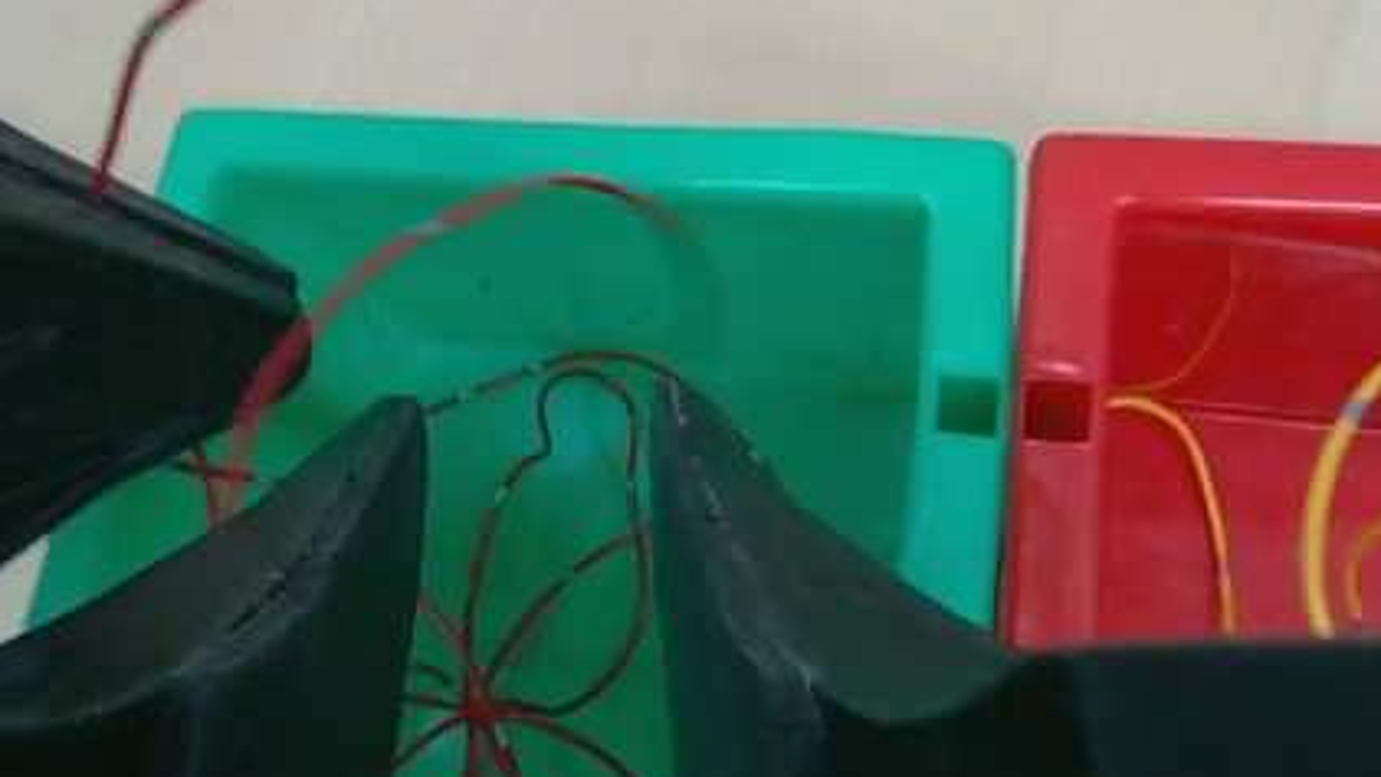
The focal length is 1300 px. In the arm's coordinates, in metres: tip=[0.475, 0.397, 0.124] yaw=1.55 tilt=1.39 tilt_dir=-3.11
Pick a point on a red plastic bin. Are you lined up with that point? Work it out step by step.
Red plastic bin: at (1225, 280)
Going straight down, the gripper lands at: (688, 599)
Gap right in the image ≈ 0.081 m
Gap up in the image ≈ 0.018 m
Image right, in the arm's axes = (cos(yaw), sin(yaw)) = (cos(1.55), sin(1.55)) = (0.021, 1.000)
Image up, in the arm's axes = (-sin(yaw), cos(yaw)) = (-1.000, 0.021)
Move = gap right × image right + gap up × image up = 0.081 × (0.021, 1.000) + 0.018 × (-1.000, 0.021) = (-0.016, 0.081) m
New position = tip + move = (0.475, 0.397) + (-0.016, 0.081) = (0.459, 0.478) m
Length of the move = √((-0.016)² + 0.081²) = 0.083 m
Lined up (within 0.02 m)? 0.083 ≥ 0.02, so no
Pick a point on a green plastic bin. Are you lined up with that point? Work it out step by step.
Green plastic bin: at (841, 313)
Going straight down, the gripper lands at: (688, 599)
Gap right in the image ≈ 0.033 m
Gap up in the image ≈ 0.030 m
Image right, in the arm's axes = (cos(yaw), sin(yaw)) = (cos(1.55), sin(1.55)) = (0.021, 1.000)
Image up, in the arm's axes = (-sin(yaw), cos(yaw)) = (-1.000, 0.021)
Move = gap right × image right + gap up × image up = 0.033 × (0.021, 1.000) + 0.030 × (-1.000, 0.021) = (-0.029, 0.034) m
New position = tip + move = (0.475, 0.397) + (-0.029, 0.034) = (0.446, 0.431) m
Length of the move = √((-0.029)² + 0.034²) = 0.045 m
Lined up (within 0.02 m)? 0.045 ≥ 0.02, so no
